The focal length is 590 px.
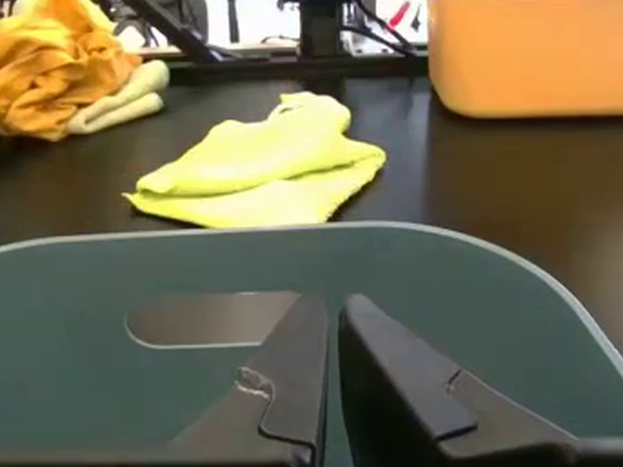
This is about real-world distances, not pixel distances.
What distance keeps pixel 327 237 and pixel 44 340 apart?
96 mm

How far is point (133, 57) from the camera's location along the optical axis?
625 mm

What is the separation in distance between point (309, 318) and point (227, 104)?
0.589 metres

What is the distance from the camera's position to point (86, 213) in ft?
1.453

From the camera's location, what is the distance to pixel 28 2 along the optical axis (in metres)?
0.571

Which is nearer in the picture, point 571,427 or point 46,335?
point 571,427

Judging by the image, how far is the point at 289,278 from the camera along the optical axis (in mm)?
193

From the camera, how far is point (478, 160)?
0.499 metres

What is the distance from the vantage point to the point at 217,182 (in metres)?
0.444

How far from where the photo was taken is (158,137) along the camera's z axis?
0.572m

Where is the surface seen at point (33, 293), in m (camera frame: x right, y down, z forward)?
(-0.086, 0.018, 0.178)

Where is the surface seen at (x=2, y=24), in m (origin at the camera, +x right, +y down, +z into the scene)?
(-0.287, -0.194, 0.531)

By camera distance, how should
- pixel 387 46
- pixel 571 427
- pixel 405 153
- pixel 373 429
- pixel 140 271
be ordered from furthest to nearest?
pixel 387 46 > pixel 405 153 > pixel 140 271 > pixel 571 427 > pixel 373 429

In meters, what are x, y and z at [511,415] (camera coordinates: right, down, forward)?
(0.021, 0.020, 0.064)

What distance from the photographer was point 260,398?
6.6 cm

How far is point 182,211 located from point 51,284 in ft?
0.838

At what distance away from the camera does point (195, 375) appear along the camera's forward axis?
0.198 meters

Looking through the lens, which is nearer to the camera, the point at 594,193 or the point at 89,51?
the point at 594,193

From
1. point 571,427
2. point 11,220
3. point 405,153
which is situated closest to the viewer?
point 571,427

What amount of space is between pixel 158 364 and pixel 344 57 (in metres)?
0.591

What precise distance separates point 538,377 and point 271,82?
609 millimetres

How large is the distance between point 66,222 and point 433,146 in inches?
12.37

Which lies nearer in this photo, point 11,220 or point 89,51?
point 11,220
